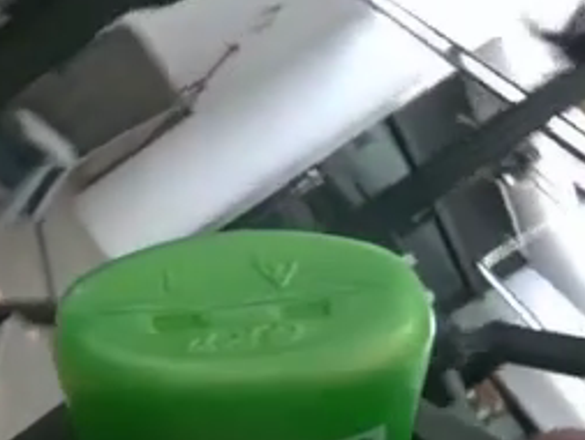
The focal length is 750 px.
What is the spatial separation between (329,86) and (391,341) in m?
5.093

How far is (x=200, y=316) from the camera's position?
77 millimetres

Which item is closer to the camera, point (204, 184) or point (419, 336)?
point (419, 336)

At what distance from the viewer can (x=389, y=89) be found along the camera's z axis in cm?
513.2

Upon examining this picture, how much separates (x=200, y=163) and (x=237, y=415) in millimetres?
5069

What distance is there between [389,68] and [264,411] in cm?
520.2

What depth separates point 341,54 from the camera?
5.094 meters

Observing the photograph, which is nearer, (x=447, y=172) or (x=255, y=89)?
(x=447, y=172)

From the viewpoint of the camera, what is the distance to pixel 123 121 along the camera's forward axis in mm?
2468

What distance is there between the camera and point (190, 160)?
5.086 metres

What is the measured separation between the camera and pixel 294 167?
5.183m

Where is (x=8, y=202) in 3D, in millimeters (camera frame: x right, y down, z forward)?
(-900, -58, 2279)

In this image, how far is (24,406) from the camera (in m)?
0.689

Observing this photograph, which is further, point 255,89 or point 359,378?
point 255,89

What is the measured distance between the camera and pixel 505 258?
19.351 ft

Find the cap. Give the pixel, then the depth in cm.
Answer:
(243, 316), 7.8 cm

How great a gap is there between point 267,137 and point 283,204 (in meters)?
0.643

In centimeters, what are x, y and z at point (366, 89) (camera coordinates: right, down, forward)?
(45.7, -84.4, 510.8)
